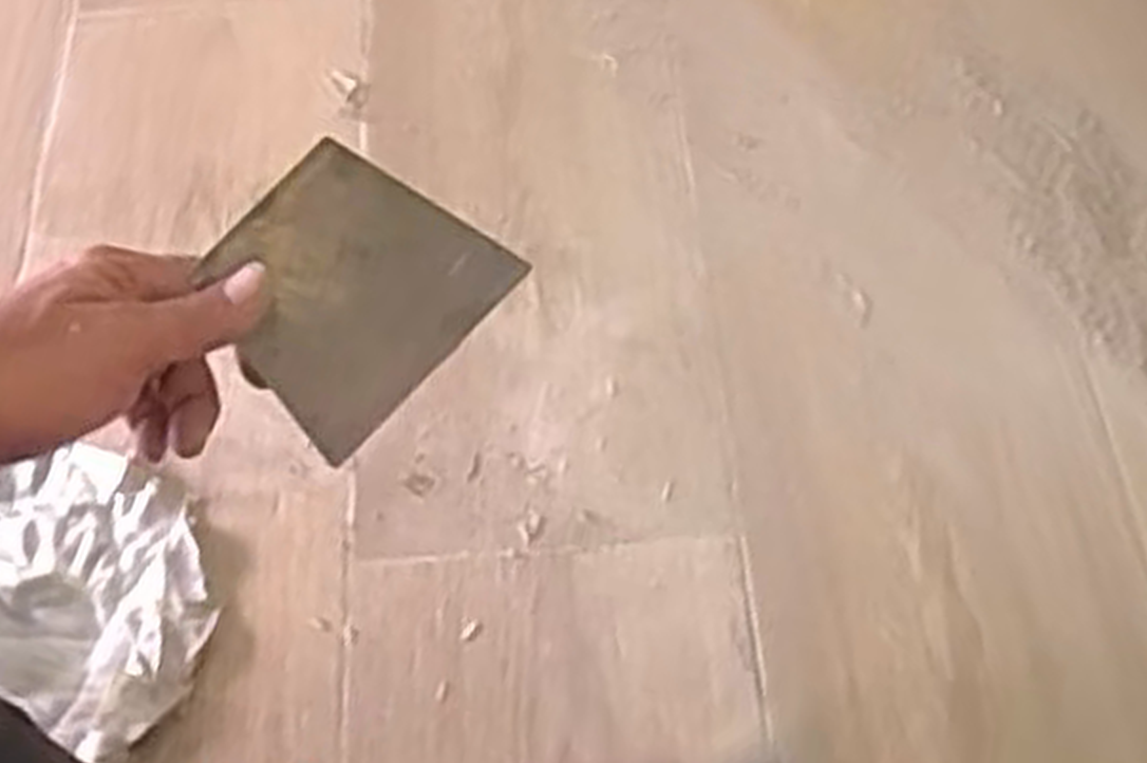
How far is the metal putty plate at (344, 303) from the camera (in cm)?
53.4
